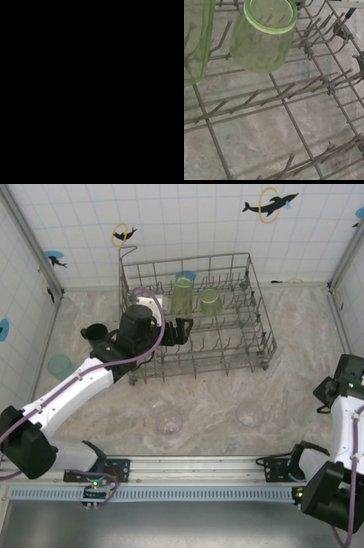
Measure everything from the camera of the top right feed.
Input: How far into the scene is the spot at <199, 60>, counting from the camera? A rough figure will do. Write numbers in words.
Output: thirty-four centimetres
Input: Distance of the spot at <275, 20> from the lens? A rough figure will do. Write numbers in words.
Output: thirty-four centimetres
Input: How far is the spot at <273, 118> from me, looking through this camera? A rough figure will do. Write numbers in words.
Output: forty-two centimetres
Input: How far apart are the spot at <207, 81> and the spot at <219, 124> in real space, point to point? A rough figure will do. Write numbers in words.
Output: seven centimetres
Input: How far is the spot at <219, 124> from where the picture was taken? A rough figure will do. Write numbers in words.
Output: thirty-nine centimetres
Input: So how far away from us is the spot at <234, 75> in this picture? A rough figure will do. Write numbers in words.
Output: forty-four centimetres
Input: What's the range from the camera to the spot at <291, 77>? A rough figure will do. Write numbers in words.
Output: forty-eight centimetres
